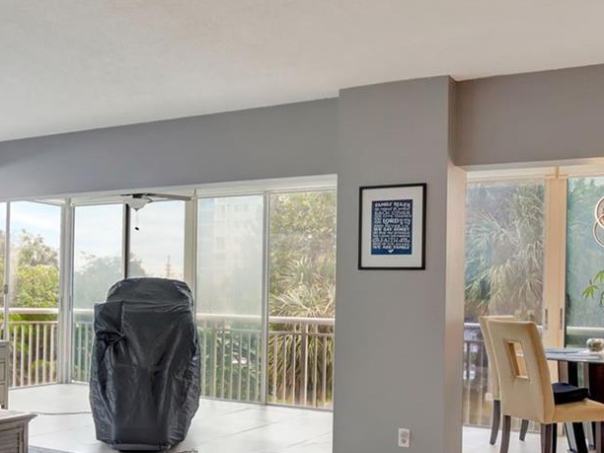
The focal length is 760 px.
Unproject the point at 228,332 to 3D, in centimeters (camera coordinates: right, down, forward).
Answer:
(-79, 112, 786)

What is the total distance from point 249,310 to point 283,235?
2.76 feet

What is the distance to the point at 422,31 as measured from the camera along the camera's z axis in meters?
4.01

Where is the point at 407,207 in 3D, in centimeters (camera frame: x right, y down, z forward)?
(62, -10, 485)

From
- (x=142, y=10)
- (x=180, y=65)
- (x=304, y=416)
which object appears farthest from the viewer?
(x=304, y=416)

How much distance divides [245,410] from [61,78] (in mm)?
3911

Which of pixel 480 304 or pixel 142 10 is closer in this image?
pixel 142 10

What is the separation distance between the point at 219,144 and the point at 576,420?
3156 millimetres

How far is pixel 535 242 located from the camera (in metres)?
6.64

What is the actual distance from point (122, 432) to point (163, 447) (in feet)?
1.03

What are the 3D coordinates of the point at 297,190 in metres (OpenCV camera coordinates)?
(-0.08, -0.33, 7.70)

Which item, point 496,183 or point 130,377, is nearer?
point 130,377

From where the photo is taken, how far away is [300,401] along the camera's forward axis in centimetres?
772

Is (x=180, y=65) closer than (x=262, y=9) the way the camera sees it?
No

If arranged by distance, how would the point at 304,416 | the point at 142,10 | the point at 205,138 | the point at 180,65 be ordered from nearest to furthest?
the point at 142,10 < the point at 180,65 < the point at 205,138 < the point at 304,416

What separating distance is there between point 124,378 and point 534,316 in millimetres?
3443

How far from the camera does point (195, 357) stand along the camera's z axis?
18.0 feet

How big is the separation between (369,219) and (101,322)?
6.72 feet

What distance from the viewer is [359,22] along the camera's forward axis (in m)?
3.86

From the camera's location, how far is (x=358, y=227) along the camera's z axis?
5.01 meters

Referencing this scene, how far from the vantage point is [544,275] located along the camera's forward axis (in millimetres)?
6572

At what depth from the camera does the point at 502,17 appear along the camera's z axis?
3.83m

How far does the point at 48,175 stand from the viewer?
21.8ft
